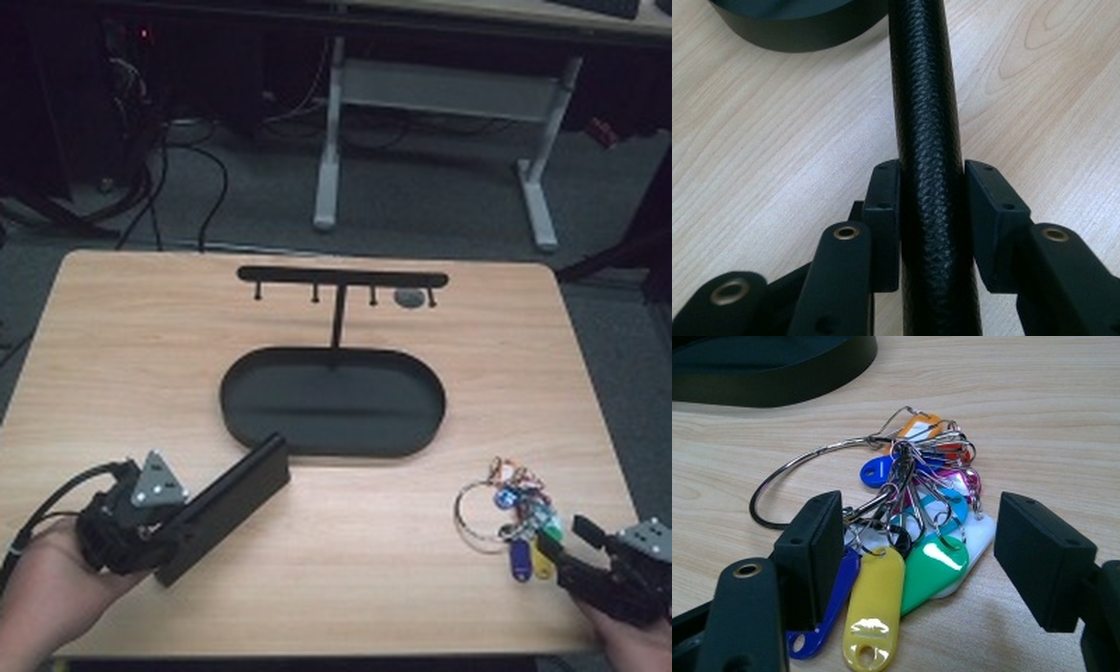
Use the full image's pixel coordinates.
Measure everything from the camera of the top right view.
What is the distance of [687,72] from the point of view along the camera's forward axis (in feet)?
0.709

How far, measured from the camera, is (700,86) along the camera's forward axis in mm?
212

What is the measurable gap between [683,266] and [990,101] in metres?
0.208

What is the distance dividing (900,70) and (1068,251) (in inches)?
3.28

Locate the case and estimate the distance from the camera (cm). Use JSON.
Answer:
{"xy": [924, 105], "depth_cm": 10.5}

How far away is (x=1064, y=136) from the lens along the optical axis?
183mm

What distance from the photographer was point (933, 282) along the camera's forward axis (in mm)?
86

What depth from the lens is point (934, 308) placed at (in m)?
0.084

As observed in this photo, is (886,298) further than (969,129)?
No

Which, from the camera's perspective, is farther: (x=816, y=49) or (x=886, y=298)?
(x=816, y=49)

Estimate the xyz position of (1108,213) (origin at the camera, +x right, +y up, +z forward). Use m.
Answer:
(0.120, -0.026, 0.167)

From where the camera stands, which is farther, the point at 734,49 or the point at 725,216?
the point at 734,49

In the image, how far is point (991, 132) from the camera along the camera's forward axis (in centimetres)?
18.7

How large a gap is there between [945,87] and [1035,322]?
0.258ft

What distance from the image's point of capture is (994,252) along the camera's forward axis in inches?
3.04

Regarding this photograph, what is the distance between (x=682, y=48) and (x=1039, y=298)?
0.886 ft

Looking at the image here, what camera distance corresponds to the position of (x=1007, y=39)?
0.206 m

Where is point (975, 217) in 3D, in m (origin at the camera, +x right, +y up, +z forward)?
(0.024, -0.015, 0.090)
